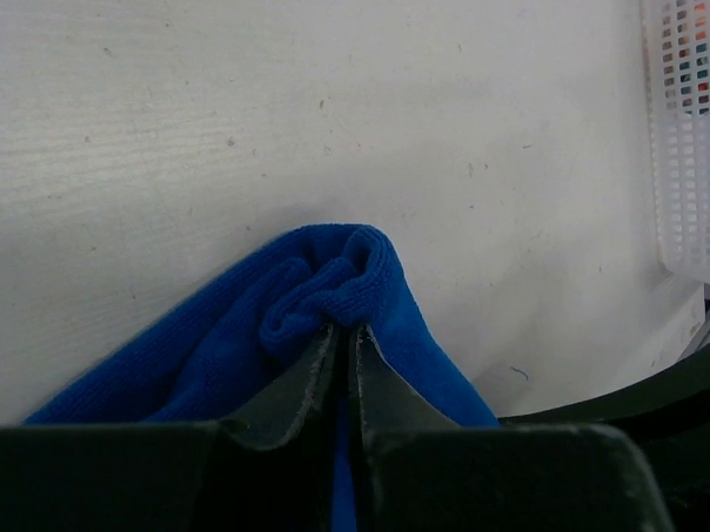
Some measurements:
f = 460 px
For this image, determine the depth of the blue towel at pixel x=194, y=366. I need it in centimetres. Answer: 14.3 centimeters
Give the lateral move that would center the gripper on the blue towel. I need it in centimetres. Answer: left: 4.8 centimeters
